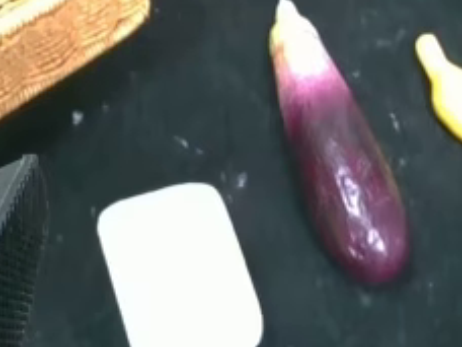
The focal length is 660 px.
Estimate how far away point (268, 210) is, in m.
0.339
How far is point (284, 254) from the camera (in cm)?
33.1
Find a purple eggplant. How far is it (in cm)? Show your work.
Location: (343, 171)
Edge pixels: (294, 155), (368, 127)
Size in the image = sqrt((368 - 294)^2 + (155 - 127)^2) = 79 px
True size: about 4.0 cm
Depth = focal length * true size / size in the image = 660 * 4.0 / 79 = 33.4 cm
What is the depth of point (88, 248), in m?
0.313
